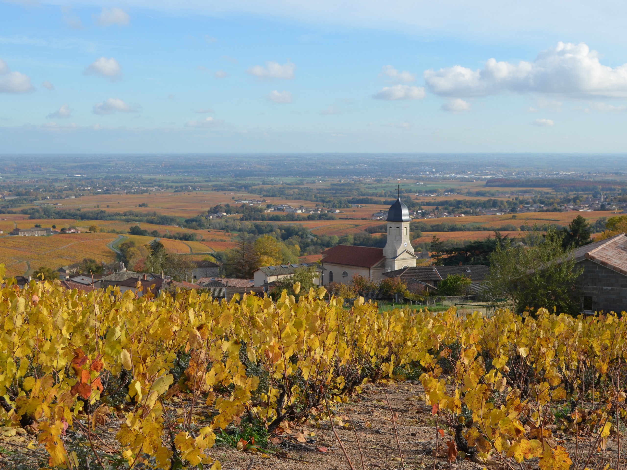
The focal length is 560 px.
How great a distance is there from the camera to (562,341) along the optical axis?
24.0 ft

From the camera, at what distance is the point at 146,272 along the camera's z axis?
180ft

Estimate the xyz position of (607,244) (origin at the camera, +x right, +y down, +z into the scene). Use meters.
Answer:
(11.68, 0.39, 22.41)

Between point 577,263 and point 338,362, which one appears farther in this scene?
point 577,263

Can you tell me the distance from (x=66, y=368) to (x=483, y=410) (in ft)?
14.1

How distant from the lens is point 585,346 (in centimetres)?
752

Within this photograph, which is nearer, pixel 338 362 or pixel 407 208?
pixel 338 362

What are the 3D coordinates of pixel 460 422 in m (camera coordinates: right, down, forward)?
(1.47, 1.87, 5.61)

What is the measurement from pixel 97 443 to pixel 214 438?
1.56 metres

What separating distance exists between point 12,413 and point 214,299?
5566mm

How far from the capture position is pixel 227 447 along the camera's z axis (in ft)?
16.6

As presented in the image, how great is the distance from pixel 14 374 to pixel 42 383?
1.99 m

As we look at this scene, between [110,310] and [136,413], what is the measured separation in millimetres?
3820

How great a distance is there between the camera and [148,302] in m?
8.05

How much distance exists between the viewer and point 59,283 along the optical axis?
8.48 m

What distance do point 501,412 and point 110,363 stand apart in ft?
11.0

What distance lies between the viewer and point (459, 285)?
39.6m

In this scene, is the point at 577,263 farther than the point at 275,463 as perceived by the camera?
Yes

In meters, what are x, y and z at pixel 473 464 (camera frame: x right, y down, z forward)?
(1.48, 2.12, 5.21)

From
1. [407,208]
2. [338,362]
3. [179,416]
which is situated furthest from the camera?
[407,208]

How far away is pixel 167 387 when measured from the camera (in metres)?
3.45

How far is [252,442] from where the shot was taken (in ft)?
16.9

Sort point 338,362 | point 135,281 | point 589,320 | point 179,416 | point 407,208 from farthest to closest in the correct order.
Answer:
point 407,208
point 135,281
point 589,320
point 338,362
point 179,416
